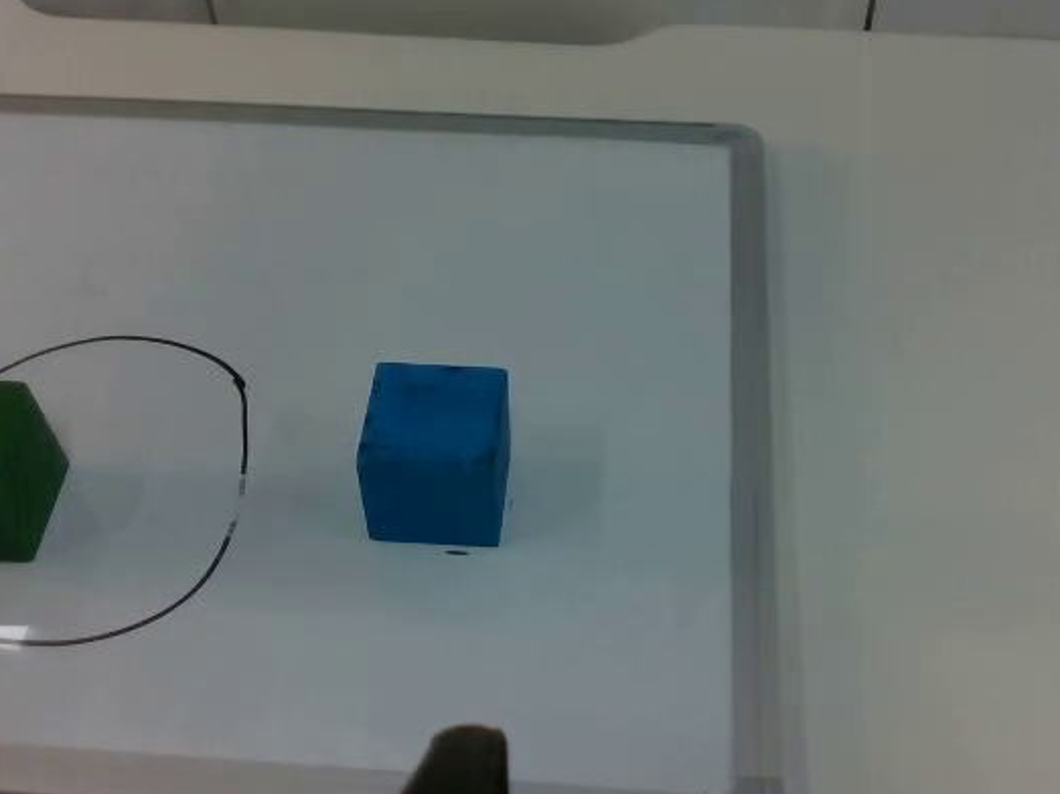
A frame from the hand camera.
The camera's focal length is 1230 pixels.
[request] Versus the circle, is the blue cube near (436, 454) further right or further left in the image?
[reply] right
[request] Is the width of the blue cube near (436, 454) smaller than 3.4 inches? Yes or no?
[reply] yes
